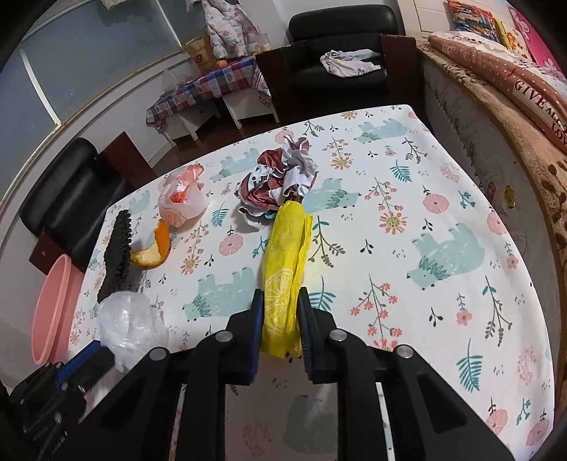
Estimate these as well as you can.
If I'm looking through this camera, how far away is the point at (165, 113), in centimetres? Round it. It's roughly 153 centimetres from the lens.
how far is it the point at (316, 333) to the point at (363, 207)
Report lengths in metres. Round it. Roughly 0.11 metres in a straight line.
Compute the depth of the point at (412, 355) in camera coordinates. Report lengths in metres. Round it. 0.06 metres or so.
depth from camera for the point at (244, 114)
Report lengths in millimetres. 1442 millimetres from the camera.
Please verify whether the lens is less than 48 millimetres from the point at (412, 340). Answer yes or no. no
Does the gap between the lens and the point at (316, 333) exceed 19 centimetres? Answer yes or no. no
